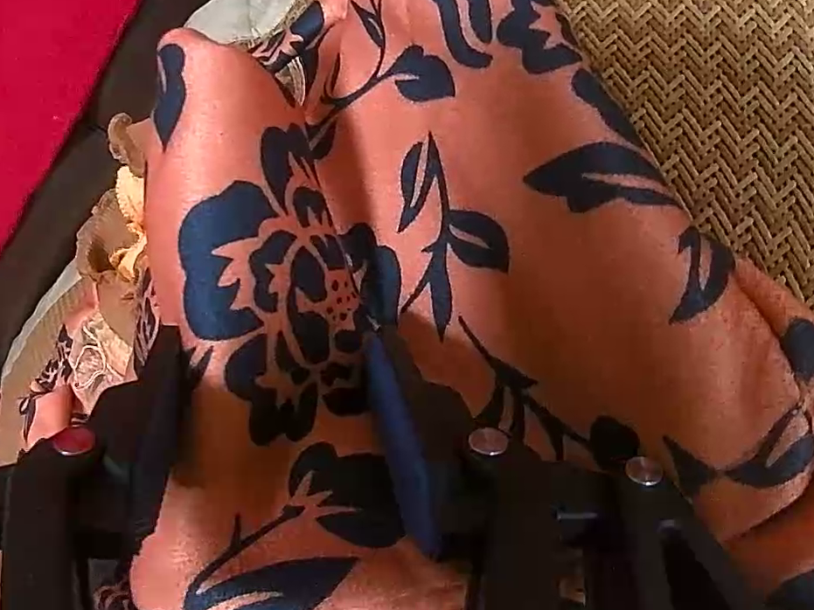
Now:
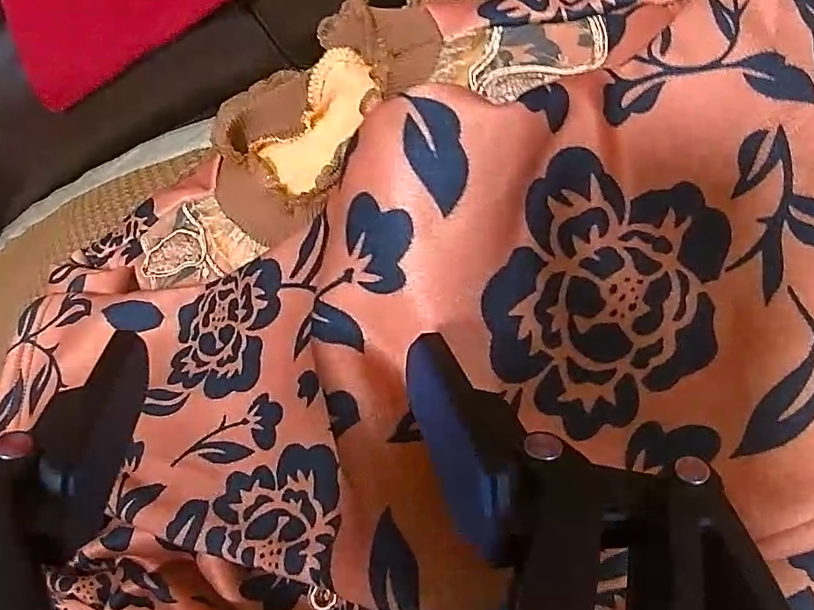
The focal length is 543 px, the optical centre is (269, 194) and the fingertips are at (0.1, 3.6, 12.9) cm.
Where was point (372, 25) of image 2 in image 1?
[129, 143]
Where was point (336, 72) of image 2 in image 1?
[131, 187]
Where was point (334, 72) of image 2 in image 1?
[130, 187]
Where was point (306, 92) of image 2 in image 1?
[120, 209]
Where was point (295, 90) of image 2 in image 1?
[117, 207]
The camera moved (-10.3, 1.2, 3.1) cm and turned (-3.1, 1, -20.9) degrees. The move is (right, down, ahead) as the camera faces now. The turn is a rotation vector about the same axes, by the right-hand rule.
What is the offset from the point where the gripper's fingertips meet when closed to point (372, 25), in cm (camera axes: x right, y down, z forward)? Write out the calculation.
Match in image 1: (129, 143)
Lens distortion: small
Without the rotation = (129, 143) rotated by (3.1, -1, 20.9) degrees = (151, 64)
Parallax in x = 151 − 372 = -221 px
Pixels from centre = 151 − 269 = -118 px
Depth = (focal length × move right − pixels from centre × move ahead) ÷ parallax = (543 × (-10.3) − (-118) × 3.1) ÷ (-221) = (-5592.9 − (-365.8)) ÷ (-221) = -5227.1 ÷ (-221) = 23.7 cm
Right of the camera ≈ 4.7 cm
Down from the camera ≈ -7.7 cm
Offset = (right, down, depth) − fingertips = (4.7, -7.7, 23.7) − (0.1, 3.6, 12.9) = (4.6, -11.3, 10.8) cm
Between the fingers? no
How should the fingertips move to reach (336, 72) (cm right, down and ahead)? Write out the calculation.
Match in image 1: (131, 187)
Lens distortion: small
Without the rotation = (131, 187) rotated by (3.1, -1, 20.9) degrees = (137, 107)
Parallax in x = 137 − 336 = -199 px
Pixels from centre = 137 − 269 = -132 px
Depth = (focal length × move right − pixels from centre × move ahead) ÷ parallax = (543 × (-10.3) − (-132) × 3.1) ÷ (-199) = (-5592.9 − (-409.2)) ÷ (-199) = -5183.7 ÷ (-199) = 26.0 cm
Right of the camera = (x − centre x) × depth ÷ focal length = (336 − 269) × 26.0 ÷ 543 = 3.2 cm
Down from the camera = (y − centre y) × depth ÷ focal length = (72 − 194) × 26.0 ÷ 543 = -5.8 cm
Offset = (right, down, depth) − fingertips = (3.2, -5.8, 26.0) − (0.1, 3.6, 12.9) = (3.1, -9.4, 13.1) cm
Between the fingers? no
